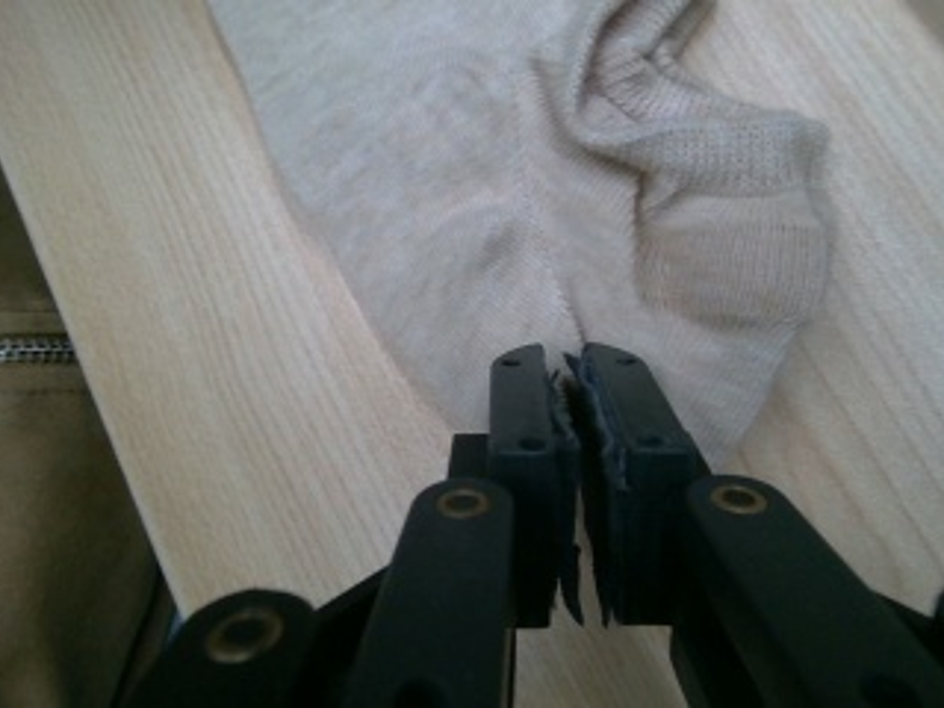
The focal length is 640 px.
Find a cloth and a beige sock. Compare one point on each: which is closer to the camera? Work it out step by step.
Cloth: at (22, 573), depth ≈ 14.5 cm
Beige sock: at (550, 199), depth ≈ 11.9 cm
Compare the depths: 11.9 < 14.5
Answer: beige sock
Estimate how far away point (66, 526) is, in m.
0.154
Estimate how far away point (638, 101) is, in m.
0.119
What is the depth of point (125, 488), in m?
0.166
